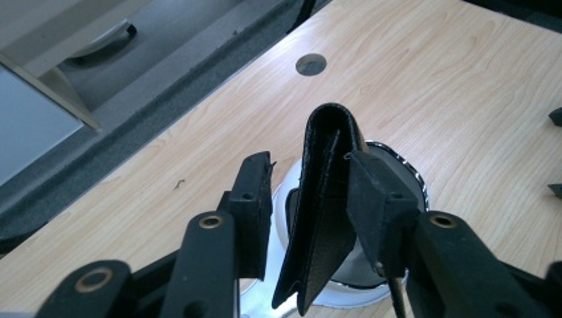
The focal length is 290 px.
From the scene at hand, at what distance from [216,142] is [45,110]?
1.109m

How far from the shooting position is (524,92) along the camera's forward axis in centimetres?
36.3

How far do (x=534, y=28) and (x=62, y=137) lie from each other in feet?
5.131

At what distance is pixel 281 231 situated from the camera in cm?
24.2

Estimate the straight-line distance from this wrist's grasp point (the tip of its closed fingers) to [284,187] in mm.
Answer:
138

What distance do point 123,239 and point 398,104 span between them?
408mm

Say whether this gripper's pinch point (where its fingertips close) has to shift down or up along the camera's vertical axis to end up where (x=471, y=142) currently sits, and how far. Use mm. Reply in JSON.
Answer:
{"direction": "up", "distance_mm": 28}

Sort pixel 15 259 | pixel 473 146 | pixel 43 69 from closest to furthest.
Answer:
pixel 473 146 → pixel 15 259 → pixel 43 69

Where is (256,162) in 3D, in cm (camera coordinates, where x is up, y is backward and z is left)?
(-0.1, -9.9, 0.8)

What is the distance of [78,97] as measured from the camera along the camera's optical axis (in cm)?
143.5

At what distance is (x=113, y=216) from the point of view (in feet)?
1.293

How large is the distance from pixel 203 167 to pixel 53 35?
102.8 cm

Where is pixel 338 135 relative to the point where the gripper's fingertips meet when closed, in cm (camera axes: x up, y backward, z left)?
(1.7, 0.2, -1.3)

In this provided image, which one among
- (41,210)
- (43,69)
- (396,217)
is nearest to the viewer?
(396,217)

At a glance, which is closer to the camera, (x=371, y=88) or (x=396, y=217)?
(x=396, y=217)

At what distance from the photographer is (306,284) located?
0.369 ft

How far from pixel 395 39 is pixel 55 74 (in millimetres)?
1583

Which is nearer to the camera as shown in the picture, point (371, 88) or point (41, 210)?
point (371, 88)

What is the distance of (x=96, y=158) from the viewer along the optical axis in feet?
4.096

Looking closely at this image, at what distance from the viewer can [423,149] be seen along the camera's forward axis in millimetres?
353

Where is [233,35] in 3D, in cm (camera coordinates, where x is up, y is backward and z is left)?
(63.1, -145.8, 24.1)

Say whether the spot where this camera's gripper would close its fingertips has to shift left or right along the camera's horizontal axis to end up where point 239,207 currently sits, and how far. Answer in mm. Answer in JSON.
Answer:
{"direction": "left", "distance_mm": 21}

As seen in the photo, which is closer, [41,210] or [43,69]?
[43,69]

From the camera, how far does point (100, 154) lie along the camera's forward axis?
4.117 ft

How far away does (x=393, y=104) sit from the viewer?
39.2cm

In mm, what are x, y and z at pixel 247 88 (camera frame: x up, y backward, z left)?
(113, -458, 54)

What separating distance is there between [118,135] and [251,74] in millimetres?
1065
